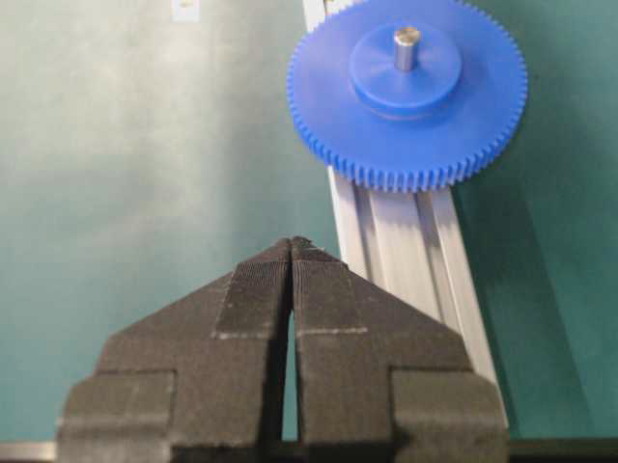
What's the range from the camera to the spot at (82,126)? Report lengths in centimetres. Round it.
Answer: about 36 centimetres
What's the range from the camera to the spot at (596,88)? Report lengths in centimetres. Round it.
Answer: about 36 centimetres
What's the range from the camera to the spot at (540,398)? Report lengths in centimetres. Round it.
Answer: about 28 centimetres
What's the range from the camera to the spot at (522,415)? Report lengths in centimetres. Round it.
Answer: about 28 centimetres
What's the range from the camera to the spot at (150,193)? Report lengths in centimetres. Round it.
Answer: about 34 centimetres
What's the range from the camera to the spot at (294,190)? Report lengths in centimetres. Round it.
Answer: about 34 centimetres
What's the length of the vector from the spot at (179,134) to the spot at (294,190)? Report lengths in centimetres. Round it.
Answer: about 8 centimetres
